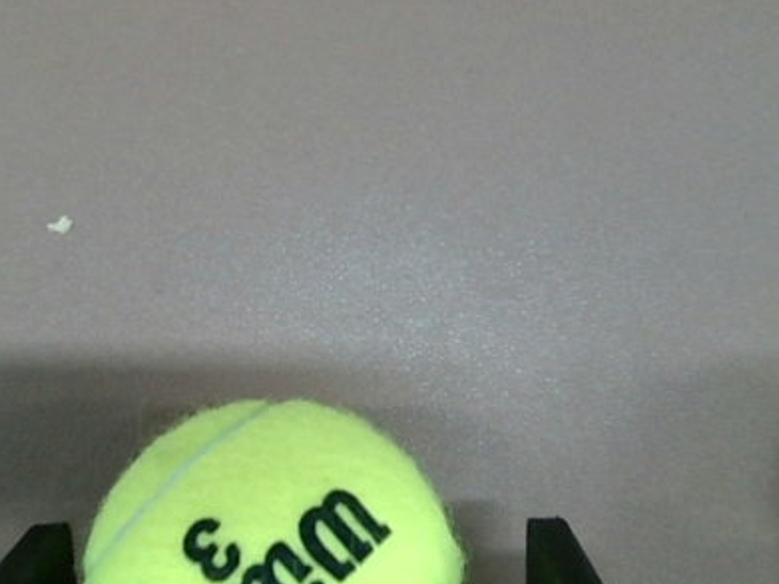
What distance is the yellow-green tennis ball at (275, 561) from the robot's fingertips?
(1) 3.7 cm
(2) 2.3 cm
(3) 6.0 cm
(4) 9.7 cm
1
